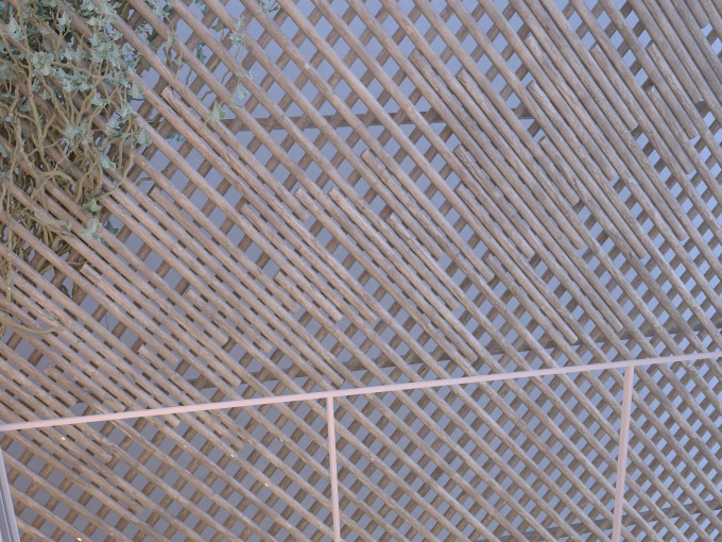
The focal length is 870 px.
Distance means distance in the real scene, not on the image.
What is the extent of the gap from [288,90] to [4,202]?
94cm

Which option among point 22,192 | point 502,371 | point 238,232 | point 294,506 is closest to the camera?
point 22,192

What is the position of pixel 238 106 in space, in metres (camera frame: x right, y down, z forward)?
(-0.37, -0.45, 2.95)

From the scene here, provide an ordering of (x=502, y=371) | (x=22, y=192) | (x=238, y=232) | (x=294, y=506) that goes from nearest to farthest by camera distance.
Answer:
(x=22, y=192) < (x=294, y=506) < (x=502, y=371) < (x=238, y=232)

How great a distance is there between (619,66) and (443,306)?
975 mm

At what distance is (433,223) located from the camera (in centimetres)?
333

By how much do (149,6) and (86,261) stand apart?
0.72 m

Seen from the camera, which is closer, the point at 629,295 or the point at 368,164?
the point at 368,164

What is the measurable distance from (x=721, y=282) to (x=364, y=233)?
4.96 feet

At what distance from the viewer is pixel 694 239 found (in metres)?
3.71

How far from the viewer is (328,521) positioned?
3.26 metres

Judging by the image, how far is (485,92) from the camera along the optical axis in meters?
3.39

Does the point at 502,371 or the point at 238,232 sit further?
the point at 238,232

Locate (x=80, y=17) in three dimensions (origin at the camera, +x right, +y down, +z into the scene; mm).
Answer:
(-805, -669, 2918)

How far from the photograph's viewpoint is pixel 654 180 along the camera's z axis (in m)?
3.63

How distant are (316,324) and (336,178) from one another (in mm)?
1418

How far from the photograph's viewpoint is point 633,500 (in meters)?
4.98

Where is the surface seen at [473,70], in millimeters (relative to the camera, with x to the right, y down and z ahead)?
(356, -592, 3358)

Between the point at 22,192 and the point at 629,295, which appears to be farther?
the point at 629,295

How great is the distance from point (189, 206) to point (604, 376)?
1.75 meters

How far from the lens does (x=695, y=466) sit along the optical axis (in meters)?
3.78

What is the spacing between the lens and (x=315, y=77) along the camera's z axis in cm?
316

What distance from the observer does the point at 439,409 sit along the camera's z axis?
3.42m
